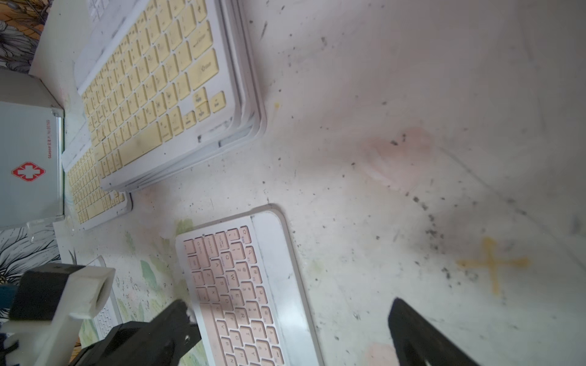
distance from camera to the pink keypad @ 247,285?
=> approximately 19 centimeters
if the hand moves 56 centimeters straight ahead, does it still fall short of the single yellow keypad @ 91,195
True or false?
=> false
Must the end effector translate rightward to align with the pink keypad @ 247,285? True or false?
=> false
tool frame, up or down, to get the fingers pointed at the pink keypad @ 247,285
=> down
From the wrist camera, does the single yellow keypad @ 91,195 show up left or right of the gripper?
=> left
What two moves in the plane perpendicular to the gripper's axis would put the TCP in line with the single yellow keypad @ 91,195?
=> left: 34 centimeters, down: 7 centimeters
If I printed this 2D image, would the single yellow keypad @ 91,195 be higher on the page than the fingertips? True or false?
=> true
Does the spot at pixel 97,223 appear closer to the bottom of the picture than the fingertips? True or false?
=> false
